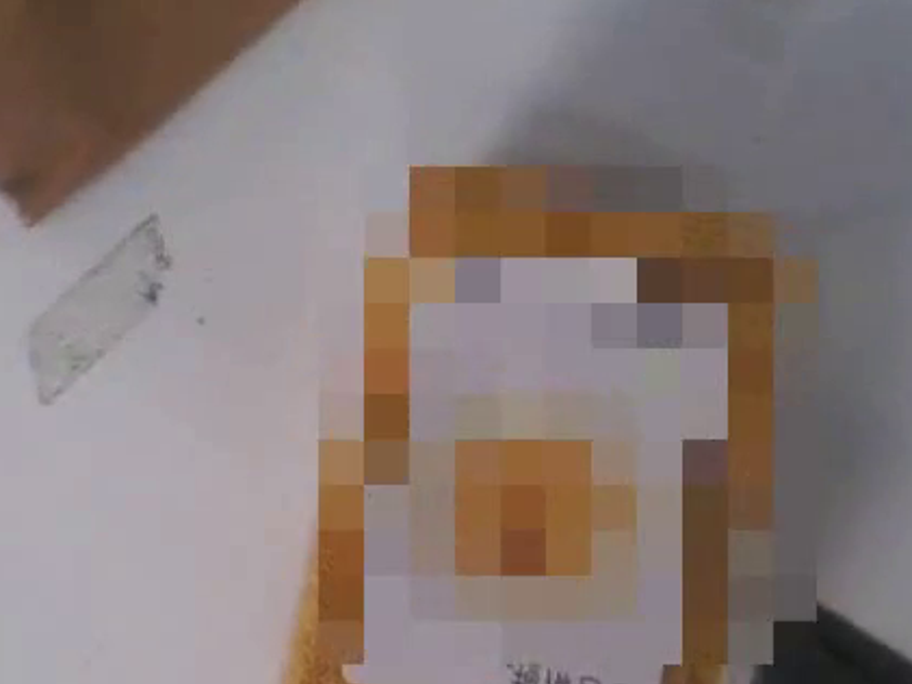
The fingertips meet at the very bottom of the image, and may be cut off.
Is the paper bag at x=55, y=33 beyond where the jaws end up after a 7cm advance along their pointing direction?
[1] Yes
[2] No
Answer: [1] Yes
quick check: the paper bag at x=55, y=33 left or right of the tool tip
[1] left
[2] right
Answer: [1] left
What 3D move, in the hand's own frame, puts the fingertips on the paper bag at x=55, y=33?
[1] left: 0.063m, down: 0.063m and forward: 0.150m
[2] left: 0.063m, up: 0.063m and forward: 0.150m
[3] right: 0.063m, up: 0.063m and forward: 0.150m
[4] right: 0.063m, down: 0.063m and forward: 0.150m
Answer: [2] left: 0.063m, up: 0.063m and forward: 0.150m
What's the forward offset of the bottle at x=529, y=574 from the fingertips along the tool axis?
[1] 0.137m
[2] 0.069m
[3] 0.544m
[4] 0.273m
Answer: [2] 0.069m
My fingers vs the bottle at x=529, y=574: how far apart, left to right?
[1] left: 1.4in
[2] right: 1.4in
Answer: [2] right: 1.4in
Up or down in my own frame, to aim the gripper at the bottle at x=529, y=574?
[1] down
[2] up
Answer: [1] down
